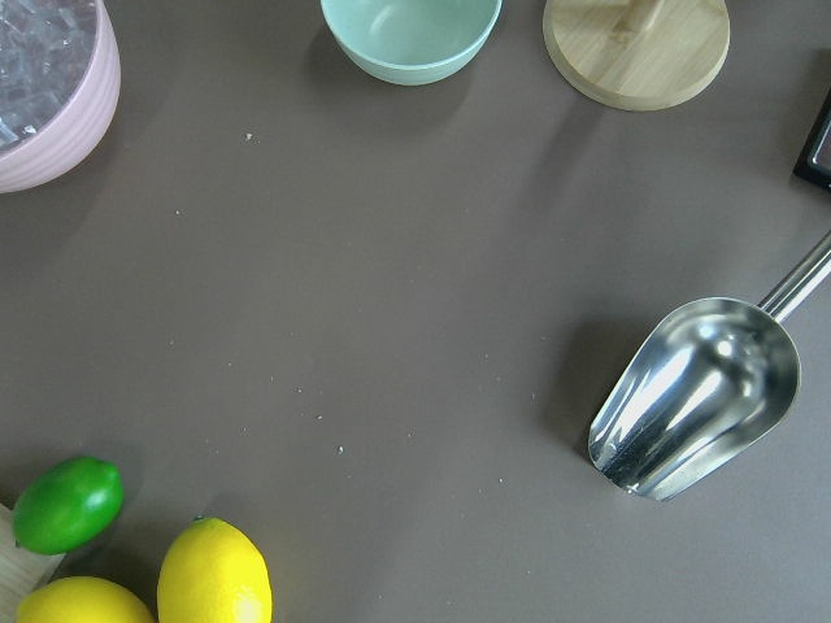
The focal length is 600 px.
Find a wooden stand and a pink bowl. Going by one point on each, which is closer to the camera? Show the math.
Wooden stand: at (636, 55), depth ~ 47.7 cm
Pink bowl: at (65, 142), depth ~ 40.0 cm
Compare the depths: 40.0 < 47.7
Closer to the camera: pink bowl
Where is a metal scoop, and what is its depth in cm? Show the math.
Position in the image: (710, 382)
Edge pixels: (682, 306), (769, 429)
Apparent size = sqrt((769 - 682)**2 + (429 - 306)**2) = 151 px
True size ~ 9.5 cm
Distance from the camera = focal length * true size / apparent size = 600 * 9.5 / 151 = 37.7 cm
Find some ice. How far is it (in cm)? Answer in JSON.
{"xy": [47, 35], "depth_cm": 43.4}
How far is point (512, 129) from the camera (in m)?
0.477
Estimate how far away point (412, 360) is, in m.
0.437
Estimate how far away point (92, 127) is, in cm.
41.8
